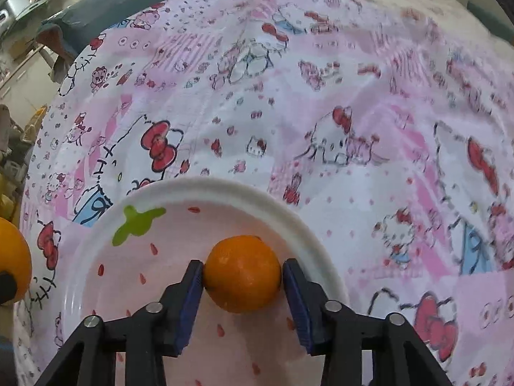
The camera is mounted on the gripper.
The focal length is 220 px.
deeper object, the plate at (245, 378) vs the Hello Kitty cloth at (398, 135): the Hello Kitty cloth
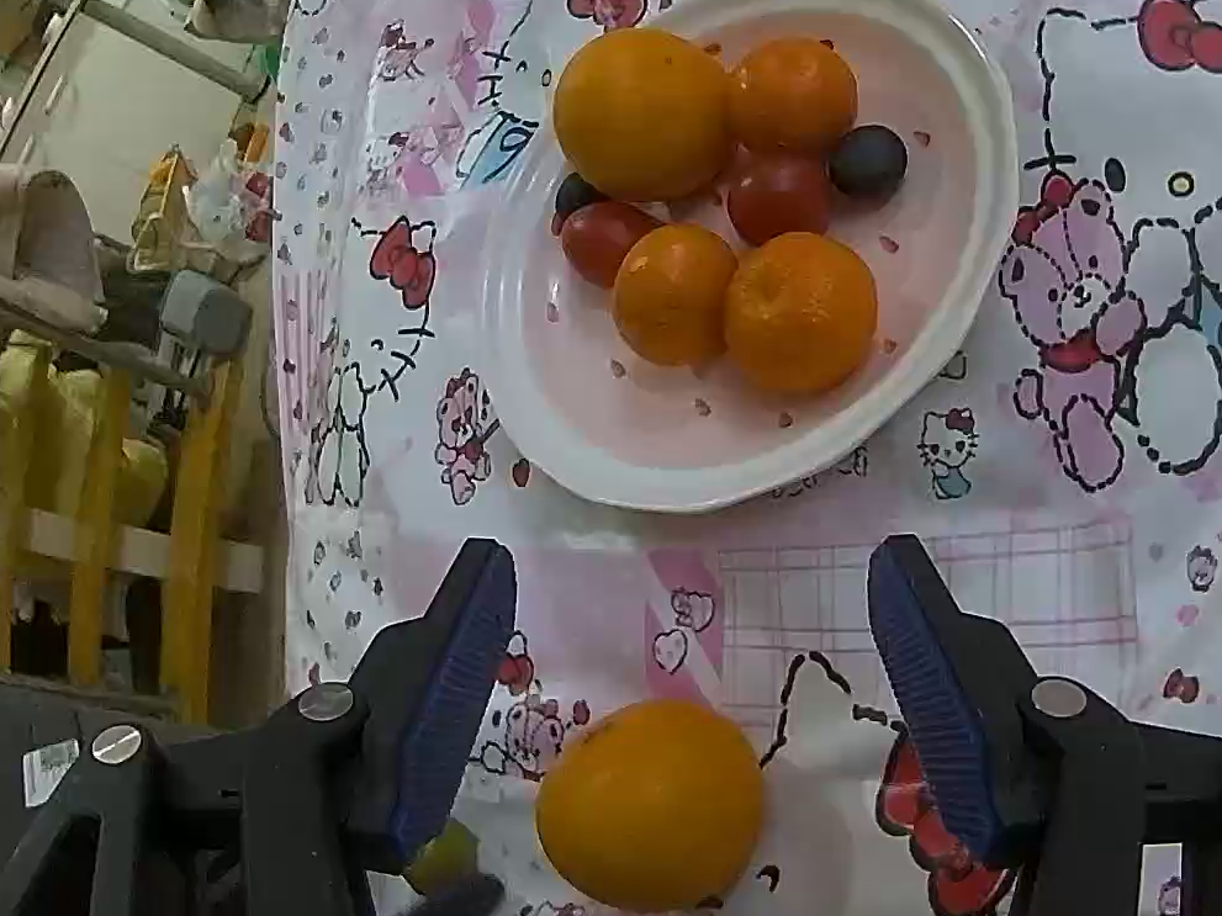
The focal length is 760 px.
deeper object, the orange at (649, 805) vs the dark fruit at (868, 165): the dark fruit
